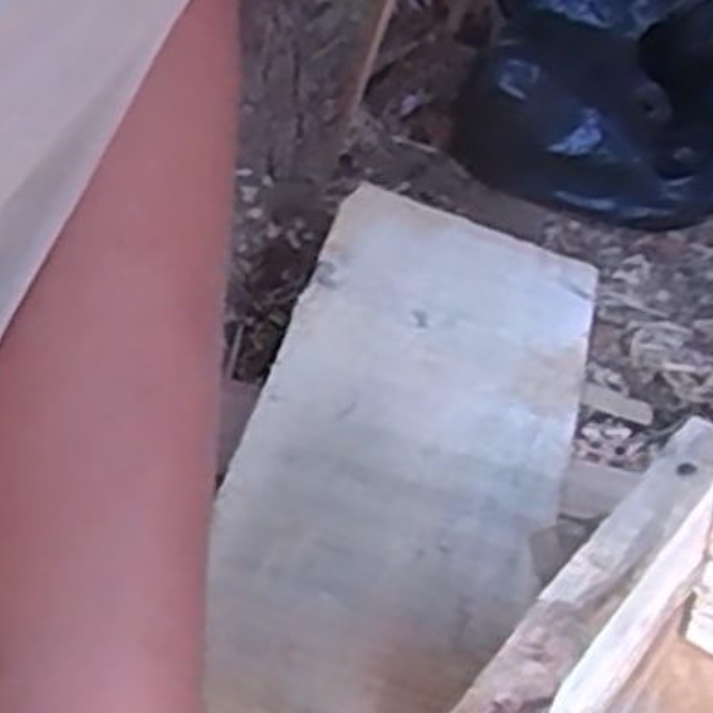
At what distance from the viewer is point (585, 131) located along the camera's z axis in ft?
2.18

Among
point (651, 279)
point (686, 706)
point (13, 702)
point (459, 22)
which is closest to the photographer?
point (13, 702)

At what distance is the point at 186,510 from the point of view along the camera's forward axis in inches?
9.39

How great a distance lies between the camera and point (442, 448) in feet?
1.68

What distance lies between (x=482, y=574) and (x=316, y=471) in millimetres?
77

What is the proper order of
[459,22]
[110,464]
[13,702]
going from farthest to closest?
[459,22] → [110,464] → [13,702]

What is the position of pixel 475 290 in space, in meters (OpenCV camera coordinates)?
(0.057, -0.032, 0.588)

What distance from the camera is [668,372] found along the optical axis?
58.5cm

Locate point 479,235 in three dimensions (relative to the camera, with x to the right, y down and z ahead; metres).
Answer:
(0.062, -0.061, 0.618)

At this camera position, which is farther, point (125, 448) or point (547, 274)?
point (547, 274)

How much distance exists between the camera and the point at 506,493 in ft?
1.63

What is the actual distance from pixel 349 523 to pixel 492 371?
0.11m

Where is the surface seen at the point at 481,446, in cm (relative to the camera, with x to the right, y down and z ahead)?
(5.2, 3.7, 51.6)

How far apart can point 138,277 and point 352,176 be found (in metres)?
0.54

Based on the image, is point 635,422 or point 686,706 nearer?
point 686,706

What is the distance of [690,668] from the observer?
1.092 ft

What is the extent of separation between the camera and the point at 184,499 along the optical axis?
0.24 metres

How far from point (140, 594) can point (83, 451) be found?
0.096 ft

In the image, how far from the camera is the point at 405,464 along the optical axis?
503 millimetres

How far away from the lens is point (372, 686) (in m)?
0.43

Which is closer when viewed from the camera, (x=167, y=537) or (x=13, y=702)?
(x=13, y=702)

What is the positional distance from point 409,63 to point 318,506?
1.614 feet

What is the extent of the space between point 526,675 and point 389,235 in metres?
0.37
